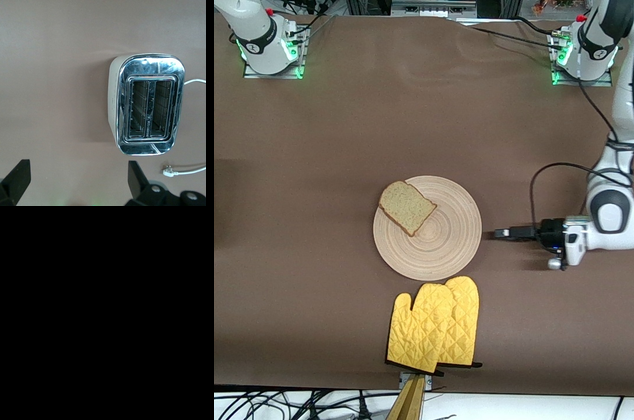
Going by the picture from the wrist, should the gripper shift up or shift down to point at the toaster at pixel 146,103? up
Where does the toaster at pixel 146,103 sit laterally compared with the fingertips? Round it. 14 cm to the right
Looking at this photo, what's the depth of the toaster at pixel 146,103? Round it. 38 cm
